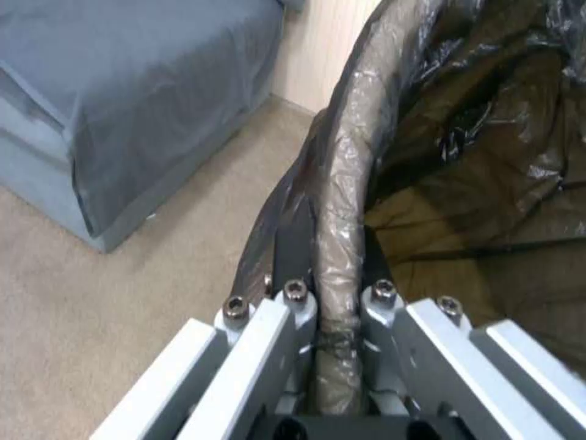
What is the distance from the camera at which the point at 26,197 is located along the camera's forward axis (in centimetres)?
64.7

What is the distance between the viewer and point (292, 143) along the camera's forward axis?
0.99 meters

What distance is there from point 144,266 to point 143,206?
98 millimetres

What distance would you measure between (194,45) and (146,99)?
0.16 m

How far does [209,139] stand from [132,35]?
0.26 metres

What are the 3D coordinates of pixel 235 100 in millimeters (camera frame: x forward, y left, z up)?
(795, 152, 243)

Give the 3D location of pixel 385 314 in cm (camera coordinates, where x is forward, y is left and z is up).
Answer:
(9.8, -3.1, -2.3)

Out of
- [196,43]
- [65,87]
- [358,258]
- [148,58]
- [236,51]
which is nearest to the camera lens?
[358,258]

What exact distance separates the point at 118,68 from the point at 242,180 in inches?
15.61

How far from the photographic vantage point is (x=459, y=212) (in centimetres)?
22.6

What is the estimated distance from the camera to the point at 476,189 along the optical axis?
220mm

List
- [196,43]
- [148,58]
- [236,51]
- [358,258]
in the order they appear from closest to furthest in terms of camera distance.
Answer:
[358,258], [148,58], [196,43], [236,51]

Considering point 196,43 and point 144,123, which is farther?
point 196,43

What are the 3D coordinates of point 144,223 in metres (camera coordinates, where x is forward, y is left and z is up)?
(0.690, 0.343, -0.004)

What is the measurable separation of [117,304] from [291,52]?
2.744 ft

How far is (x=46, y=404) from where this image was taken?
454 millimetres

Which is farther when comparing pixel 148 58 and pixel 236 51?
pixel 236 51

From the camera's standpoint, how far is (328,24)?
3.233 feet

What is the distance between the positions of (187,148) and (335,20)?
2.010ft

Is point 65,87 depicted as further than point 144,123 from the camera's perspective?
No

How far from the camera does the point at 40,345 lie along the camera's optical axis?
1.642 feet

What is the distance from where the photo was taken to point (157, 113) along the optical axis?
0.56m

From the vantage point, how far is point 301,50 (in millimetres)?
1055
